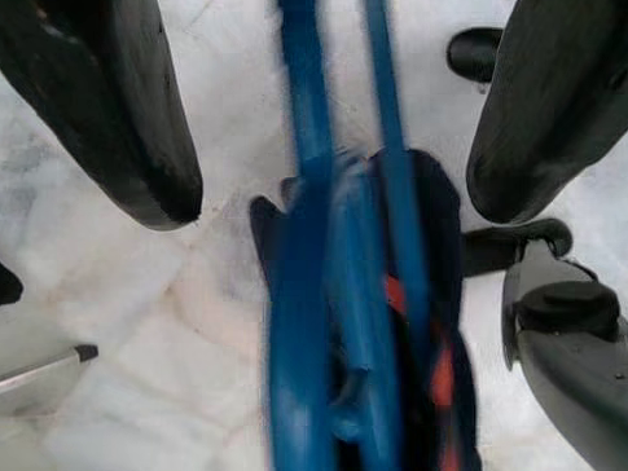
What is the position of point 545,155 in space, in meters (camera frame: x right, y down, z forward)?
(0.035, -0.012, 0.078)

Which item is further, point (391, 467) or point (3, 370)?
point (3, 370)

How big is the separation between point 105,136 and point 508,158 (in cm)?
6.3

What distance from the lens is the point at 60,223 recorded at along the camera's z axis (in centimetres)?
85.2

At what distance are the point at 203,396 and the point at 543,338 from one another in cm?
67.3

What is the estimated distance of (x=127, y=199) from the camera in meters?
0.085

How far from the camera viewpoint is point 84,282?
874mm

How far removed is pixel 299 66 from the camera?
0.079m

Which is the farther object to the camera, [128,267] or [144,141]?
[128,267]

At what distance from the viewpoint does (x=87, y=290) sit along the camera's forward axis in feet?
2.878

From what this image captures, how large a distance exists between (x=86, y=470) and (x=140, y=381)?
0.242 meters

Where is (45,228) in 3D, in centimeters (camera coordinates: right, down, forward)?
(-45.2, -1.2, 85.8)

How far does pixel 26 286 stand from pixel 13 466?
1.279 ft

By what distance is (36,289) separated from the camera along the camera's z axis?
0.887 metres

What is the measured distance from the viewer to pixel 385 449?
8.9 centimetres

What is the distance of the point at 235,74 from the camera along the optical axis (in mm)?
757

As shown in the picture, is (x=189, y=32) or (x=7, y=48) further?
(x=189, y=32)
